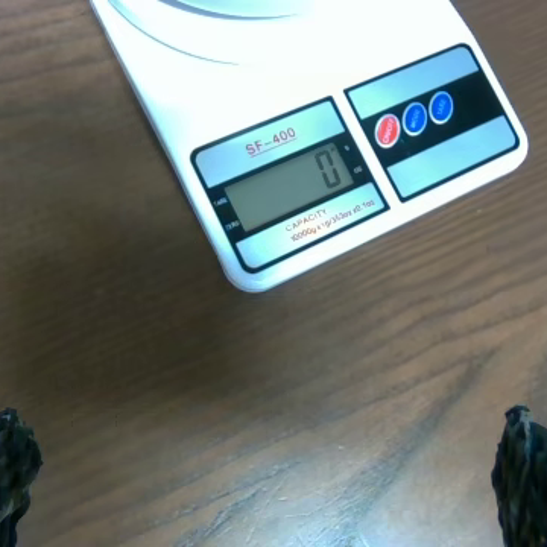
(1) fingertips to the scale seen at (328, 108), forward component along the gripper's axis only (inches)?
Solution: roughly 5.8 in
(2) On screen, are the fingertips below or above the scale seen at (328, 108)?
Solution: below
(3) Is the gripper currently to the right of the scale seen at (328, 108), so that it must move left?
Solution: no
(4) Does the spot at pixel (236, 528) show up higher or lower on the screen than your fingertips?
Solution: lower
